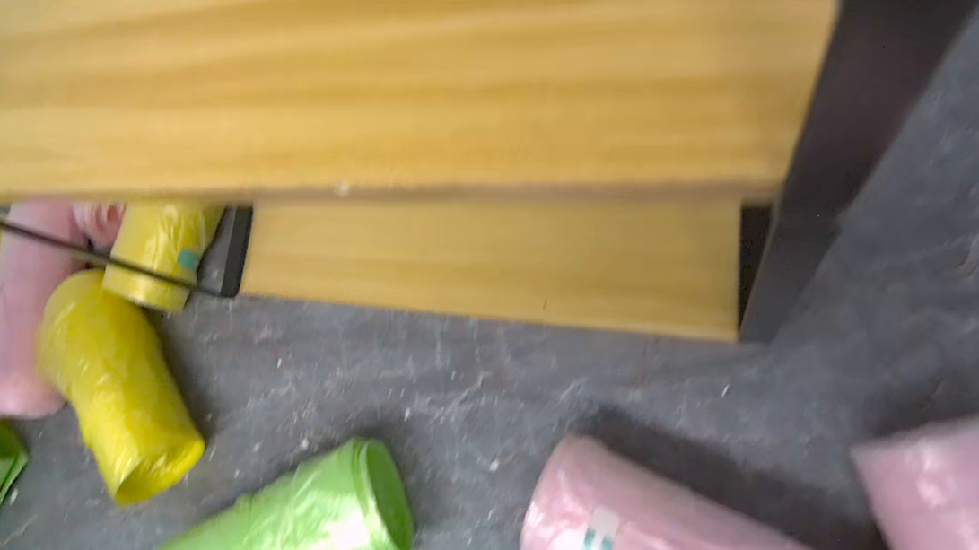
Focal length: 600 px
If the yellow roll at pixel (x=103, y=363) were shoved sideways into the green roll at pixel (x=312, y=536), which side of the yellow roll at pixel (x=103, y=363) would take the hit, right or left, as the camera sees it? right
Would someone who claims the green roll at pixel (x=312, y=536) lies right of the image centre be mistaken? yes
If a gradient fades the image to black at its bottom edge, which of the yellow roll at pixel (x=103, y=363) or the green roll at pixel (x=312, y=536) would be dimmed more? the green roll
